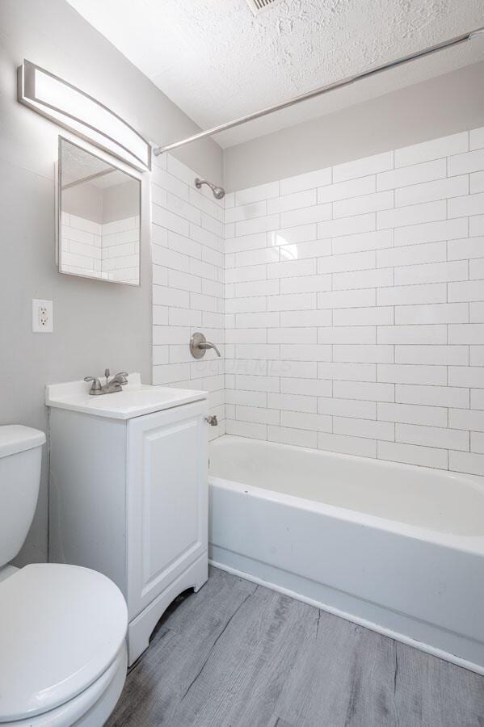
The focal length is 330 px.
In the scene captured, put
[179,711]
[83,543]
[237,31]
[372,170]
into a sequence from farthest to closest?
[372,170]
[237,31]
[83,543]
[179,711]

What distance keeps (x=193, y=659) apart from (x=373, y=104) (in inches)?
112

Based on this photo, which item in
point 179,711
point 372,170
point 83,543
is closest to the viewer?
point 179,711

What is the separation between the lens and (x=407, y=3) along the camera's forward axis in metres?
1.39

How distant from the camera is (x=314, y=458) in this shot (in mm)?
2115

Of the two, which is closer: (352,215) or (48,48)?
(48,48)

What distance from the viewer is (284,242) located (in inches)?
87.7

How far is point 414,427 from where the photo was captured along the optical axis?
1883 millimetres

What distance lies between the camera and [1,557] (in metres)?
0.98

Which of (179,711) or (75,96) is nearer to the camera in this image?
(179,711)

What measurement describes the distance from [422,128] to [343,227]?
622 mm

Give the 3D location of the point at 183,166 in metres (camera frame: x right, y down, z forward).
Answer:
(-0.36, -1.21, 2.04)

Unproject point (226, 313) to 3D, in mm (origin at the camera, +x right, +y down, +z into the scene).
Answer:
(-115, -379, 2482)

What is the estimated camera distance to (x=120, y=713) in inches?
39.7

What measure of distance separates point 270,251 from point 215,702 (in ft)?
7.36

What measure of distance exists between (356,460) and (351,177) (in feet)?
5.61

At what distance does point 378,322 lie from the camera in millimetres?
1955

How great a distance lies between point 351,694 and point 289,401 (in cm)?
143

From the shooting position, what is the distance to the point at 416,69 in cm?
172

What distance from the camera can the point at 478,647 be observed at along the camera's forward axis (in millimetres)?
1148

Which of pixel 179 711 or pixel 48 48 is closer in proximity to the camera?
pixel 179 711

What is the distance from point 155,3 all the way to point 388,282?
167 centimetres

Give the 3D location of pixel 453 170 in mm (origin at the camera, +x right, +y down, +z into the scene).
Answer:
(1114, -1018, 1742)
